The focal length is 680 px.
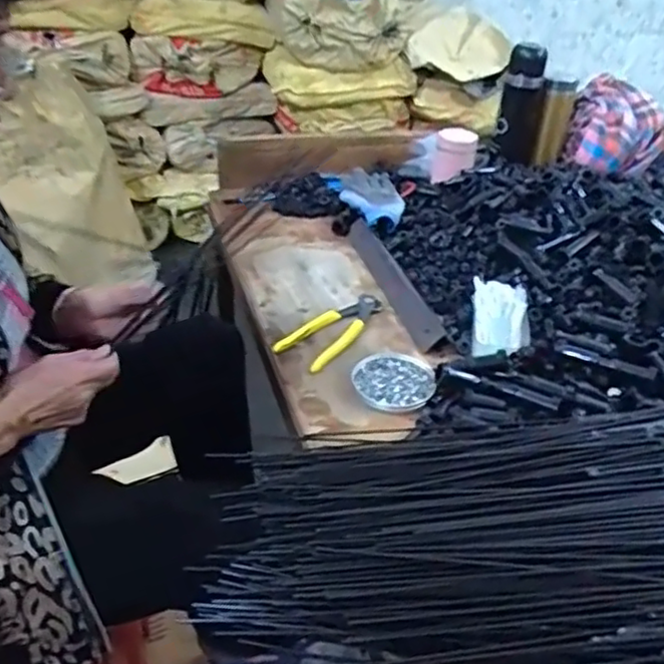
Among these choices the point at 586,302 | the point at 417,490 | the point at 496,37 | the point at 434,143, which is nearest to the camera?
the point at 417,490

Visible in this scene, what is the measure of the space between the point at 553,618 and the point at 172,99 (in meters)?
2.050

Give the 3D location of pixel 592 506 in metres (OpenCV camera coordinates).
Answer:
(0.206, 0.138, 0.536)

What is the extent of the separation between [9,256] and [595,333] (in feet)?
2.177

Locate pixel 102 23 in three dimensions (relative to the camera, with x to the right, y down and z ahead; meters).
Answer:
(-0.675, -0.909, 1.992)

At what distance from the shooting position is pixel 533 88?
112.2 centimetres

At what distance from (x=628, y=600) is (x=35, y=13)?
1899mm

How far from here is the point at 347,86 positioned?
2.053 m

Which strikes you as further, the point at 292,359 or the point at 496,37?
the point at 496,37

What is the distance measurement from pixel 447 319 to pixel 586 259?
0.624ft

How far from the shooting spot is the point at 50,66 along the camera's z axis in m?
1.854

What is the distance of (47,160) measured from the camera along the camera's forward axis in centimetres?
188.6

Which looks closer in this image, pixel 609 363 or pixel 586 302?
pixel 609 363

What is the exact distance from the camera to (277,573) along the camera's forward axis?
503mm

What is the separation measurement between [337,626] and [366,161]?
2.817 feet

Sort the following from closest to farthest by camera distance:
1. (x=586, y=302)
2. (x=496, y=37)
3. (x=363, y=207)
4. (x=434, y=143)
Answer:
(x=586, y=302), (x=363, y=207), (x=434, y=143), (x=496, y=37)

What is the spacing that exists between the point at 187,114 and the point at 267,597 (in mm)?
1962

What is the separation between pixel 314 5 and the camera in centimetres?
193.0

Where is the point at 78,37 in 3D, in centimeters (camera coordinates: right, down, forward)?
(-73.5, -85.5, 196.3)

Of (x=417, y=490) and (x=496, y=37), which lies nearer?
(x=417, y=490)

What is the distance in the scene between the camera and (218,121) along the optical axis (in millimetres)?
2256

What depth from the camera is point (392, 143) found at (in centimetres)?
119.9

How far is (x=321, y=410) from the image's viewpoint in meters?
0.705
